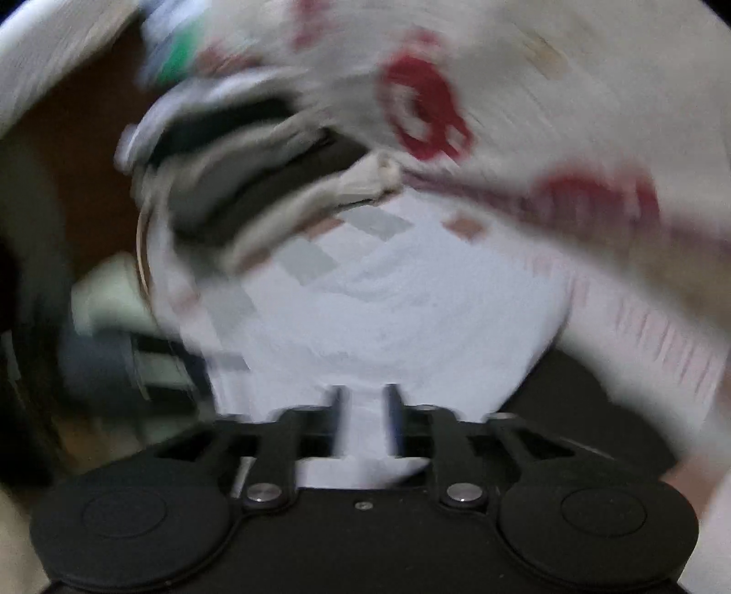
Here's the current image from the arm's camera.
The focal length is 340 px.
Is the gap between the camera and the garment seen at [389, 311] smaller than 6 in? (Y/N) N.
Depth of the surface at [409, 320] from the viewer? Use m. Close to 0.330 m.
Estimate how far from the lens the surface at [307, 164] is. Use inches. Its depth is about 20.5 in.
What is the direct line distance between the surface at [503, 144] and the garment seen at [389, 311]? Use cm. Around 31.7 cm.
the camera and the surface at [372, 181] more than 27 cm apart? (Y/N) Y.
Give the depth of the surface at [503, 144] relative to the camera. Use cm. I'd estimate 42.6 cm.
